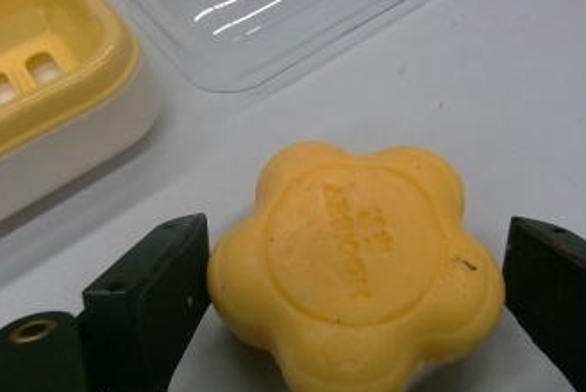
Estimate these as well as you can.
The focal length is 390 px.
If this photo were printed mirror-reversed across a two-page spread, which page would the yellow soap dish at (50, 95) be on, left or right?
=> right
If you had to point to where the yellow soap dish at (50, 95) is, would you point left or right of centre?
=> left
